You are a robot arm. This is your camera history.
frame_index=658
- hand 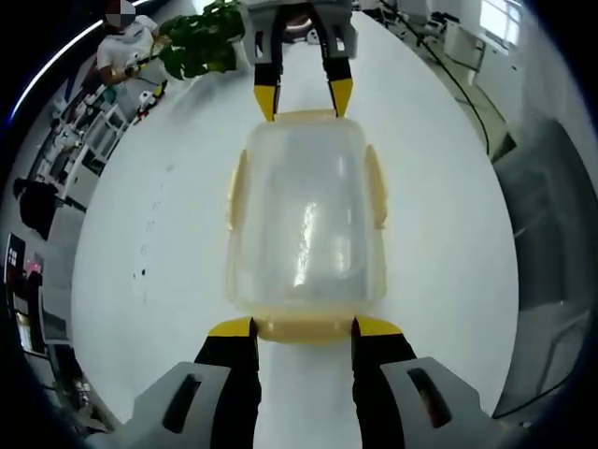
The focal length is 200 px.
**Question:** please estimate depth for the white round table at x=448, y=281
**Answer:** The white round table at x=448, y=281 appears at a camera distance of 175 millimetres.

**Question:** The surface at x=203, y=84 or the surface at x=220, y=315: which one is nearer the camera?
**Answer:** When the surface at x=203, y=84 and the surface at x=220, y=315 are compared by distance to the camera, the closer is the surface at x=220, y=315.

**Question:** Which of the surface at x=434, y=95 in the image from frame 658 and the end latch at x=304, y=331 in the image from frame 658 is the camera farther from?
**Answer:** Of the surface at x=434, y=95 in the image from frame 658 and the end latch at x=304, y=331 in the image from frame 658, the one farther from the camera is the surface at x=434, y=95 in the image from frame 658.

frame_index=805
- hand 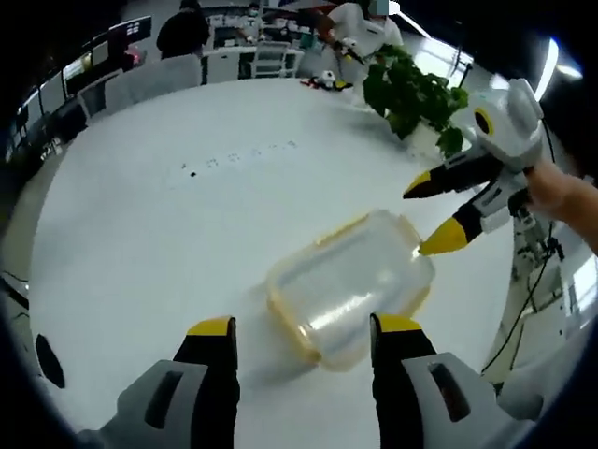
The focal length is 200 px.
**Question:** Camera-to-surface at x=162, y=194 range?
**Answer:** The camera sees the surface at x=162, y=194 at a depth of 254 millimetres.

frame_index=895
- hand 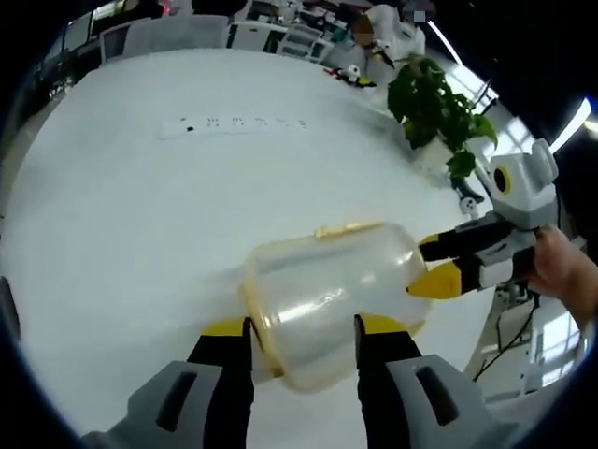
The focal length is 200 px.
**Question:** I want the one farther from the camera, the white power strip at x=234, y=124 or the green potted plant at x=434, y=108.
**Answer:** Ranking the white power strip at x=234, y=124 and the green potted plant at x=434, y=108 by depth, the farther comes out as the green potted plant.

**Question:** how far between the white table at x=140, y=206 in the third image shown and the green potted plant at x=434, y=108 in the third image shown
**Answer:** Straight-line distance, the white table at x=140, y=206 in the third image shown to the green potted plant at x=434, y=108 in the third image shown: 585 millimetres.

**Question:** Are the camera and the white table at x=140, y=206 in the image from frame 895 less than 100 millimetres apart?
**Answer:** no

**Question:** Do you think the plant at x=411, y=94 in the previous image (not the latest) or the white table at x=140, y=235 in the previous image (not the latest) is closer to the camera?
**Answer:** Comparing the plant at x=411, y=94 in the previous image (not the latest) and the white table at x=140, y=235 in the previous image (not the latest), the smaller distance from the camera belongs to the white table.

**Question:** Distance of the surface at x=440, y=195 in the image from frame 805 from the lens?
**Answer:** The camera sees the surface at x=440, y=195 in the image from frame 805 at a depth of 422 millimetres.

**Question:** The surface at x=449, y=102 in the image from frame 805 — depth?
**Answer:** Looking through the camera, the surface at x=449, y=102 in the image from frame 805 is about 344 millimetres away.

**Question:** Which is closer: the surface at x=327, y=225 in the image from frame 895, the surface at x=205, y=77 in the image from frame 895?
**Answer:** For the surface at x=327, y=225 in the image from frame 895 versus the surface at x=205, y=77 in the image from frame 895, closer to the camera is the surface at x=327, y=225 in the image from frame 895.

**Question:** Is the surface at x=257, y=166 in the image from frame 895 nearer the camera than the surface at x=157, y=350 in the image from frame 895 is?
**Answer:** no

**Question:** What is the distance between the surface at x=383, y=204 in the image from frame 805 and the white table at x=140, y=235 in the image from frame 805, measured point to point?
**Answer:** The 3D distance between the surface at x=383, y=204 in the image from frame 805 and the white table at x=140, y=235 in the image from frame 805 comes to 402 millimetres.

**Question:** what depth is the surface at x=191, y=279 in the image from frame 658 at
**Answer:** From where the picture was taken, the surface at x=191, y=279 in the image from frame 658 is about 229 millimetres away.

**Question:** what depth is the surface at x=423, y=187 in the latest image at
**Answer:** The camera is separated from the surface at x=423, y=187 in the latest image by 439 millimetres.

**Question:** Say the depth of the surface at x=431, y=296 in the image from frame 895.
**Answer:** The surface at x=431, y=296 in the image from frame 895 appears at a camera distance of 126 millimetres.

